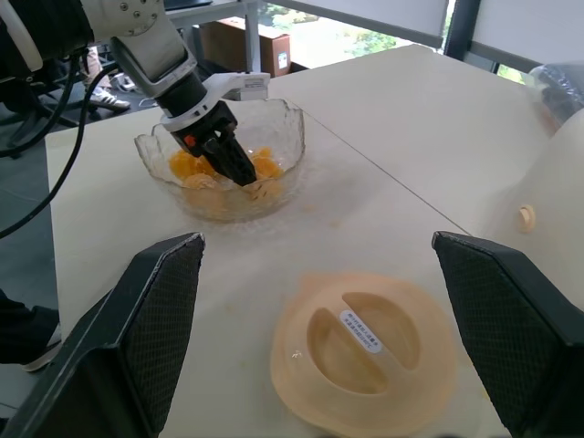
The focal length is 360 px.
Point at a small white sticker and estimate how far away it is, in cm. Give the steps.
Position in the image: (368, 339)
Endpoints: (342, 311), (379, 352)
Size in pixels = √((379 - 342)² + (352 - 311)²) = 55 px
True size ≈ 3.8 cm
Distance = focal length · true size / size in pixels = 360 · 3.8 / 55 = 24.9 cm
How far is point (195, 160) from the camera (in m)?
0.43
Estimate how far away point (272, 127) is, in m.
0.46
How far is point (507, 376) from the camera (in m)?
0.07
